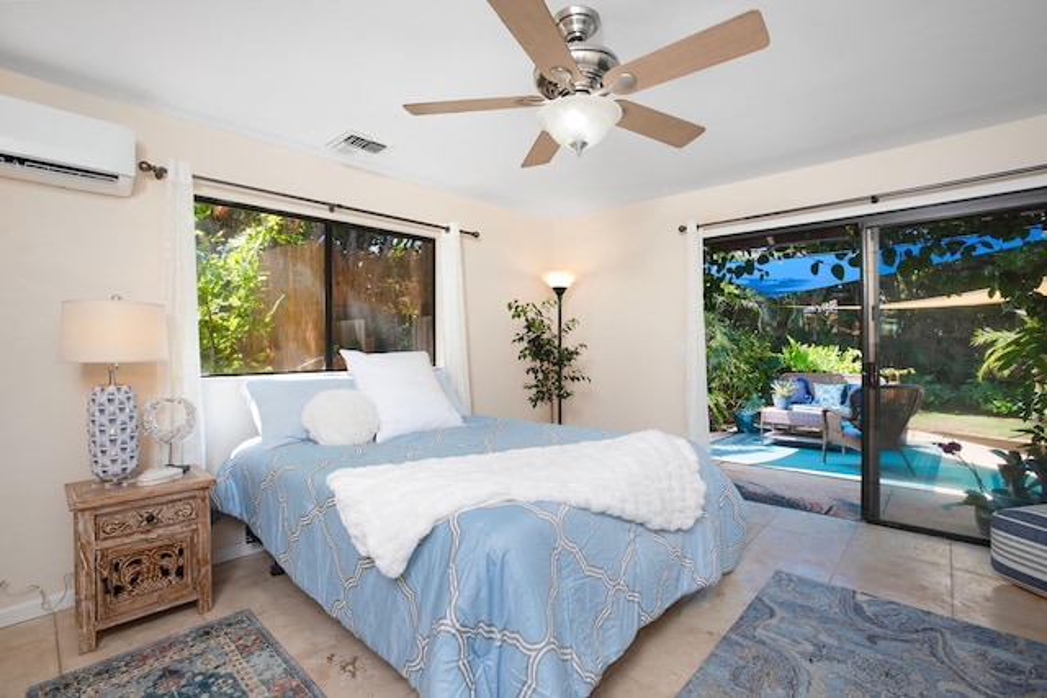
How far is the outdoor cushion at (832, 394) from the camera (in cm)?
580.5
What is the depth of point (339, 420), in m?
2.533
